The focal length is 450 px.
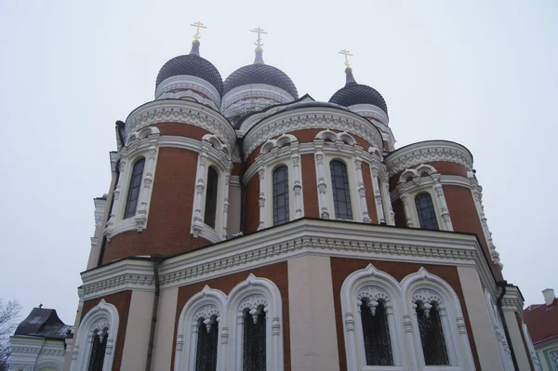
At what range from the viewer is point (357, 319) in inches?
390

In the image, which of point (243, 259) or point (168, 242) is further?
point (168, 242)

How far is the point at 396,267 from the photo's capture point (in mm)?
10844

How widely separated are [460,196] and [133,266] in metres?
12.8

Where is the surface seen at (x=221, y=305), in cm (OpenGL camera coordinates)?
(-139, -291, -1102)

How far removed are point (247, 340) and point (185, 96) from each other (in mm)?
14407

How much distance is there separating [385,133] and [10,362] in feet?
87.5

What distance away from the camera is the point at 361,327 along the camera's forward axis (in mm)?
9844

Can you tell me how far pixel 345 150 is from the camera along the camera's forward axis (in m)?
16.0

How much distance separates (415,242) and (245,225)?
6872 millimetres

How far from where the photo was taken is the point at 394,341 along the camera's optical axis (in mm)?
9891

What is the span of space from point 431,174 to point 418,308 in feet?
30.4

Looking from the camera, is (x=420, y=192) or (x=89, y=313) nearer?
(x=89, y=313)

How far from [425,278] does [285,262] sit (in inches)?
133

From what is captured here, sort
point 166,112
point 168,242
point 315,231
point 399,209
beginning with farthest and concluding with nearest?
point 399,209, point 166,112, point 168,242, point 315,231

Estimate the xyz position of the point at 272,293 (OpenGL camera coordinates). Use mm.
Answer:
(-137, -2448, -10312)

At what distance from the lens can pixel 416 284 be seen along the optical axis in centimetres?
1074

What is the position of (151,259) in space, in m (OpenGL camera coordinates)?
(-3.51, -2.04, -12.48)

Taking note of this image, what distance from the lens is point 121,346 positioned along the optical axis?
11383 mm

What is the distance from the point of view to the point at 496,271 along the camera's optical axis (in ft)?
55.8

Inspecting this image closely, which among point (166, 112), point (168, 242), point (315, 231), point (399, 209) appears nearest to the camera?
point (315, 231)

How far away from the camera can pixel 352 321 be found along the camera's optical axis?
382 inches

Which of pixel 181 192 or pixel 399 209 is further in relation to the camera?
pixel 399 209
